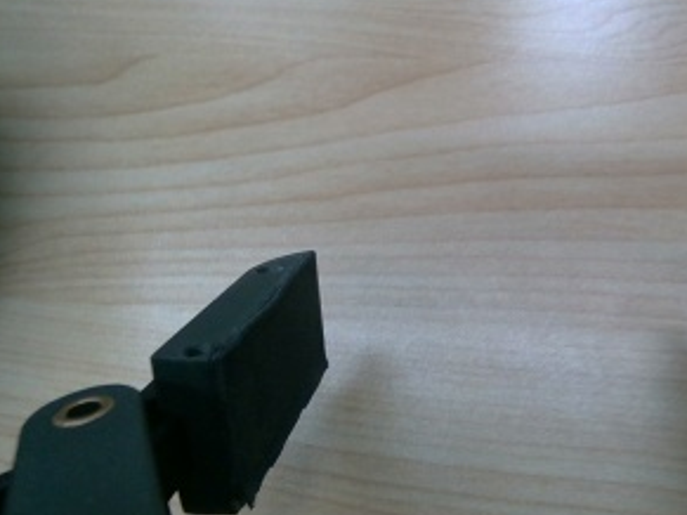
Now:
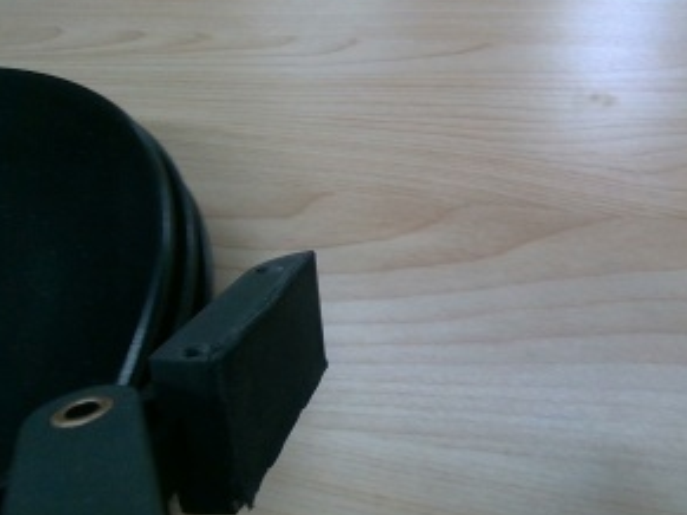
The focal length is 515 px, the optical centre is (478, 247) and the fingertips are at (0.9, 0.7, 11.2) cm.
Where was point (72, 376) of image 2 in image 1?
out of view
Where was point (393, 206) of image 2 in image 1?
[226, 65]
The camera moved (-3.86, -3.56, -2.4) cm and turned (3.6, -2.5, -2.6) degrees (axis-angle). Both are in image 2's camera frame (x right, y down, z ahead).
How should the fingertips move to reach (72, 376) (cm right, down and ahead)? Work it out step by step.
Match in image 1: out of view, so can't triangulate
Depth by eye ≈ 14.2 cm
Right of the camera = (x − centre x) × depth / focal length = (72 − 478) × 14.2 / 515 = -11.2 cm
Down from the camera = (y − centre y) × depth / focal length = (376 − 247) × 14.2 / 515 = 3.6 cm
From the fingertips = (right, down, depth) − fingertips = (-11.2, 3.6, 14.2) − (0.9, 0.7, 11.2) = (-12.1, 2.9, 3.0) cm
Is that point where the fingertips would close? no
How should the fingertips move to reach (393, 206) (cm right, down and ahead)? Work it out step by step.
Match in image 1: (226, 65)
Lens distortion: small
With the camera's turn undone = (226, 65) rotated by (-3.6, 2.5, 2.6) degrees = (265, 94)
Shift in x = 265 − 393 = -128 px
Pixels from centre = 265 − 478 = -213 px
Depth = (focal length × move right − pixels from centre × move ahead) / shift = (515 × (-3.86) − (-213) × (-2.4)) / (-128) = (-1987.9 − 511.2) / (-128) = -2499.1 / (-128) = 19.5 cm
Right of the camera = (x − centre x) × depth / focal length = (393 − 478) × 19.5 / 515 = -3.2 cm
Down from the camera = (y − centre y) × depth / focal length = (206 − 247) × 19.5 / 515 = -1.6 cm
From the fingertips = (right, down, depth) − fingertips = (-3.2, -1.6, 19.5) − (0.9, 0.7, 11.2) = (-4.1, -2.3, 8.3) cm
Is that point where the fingertips would close? no
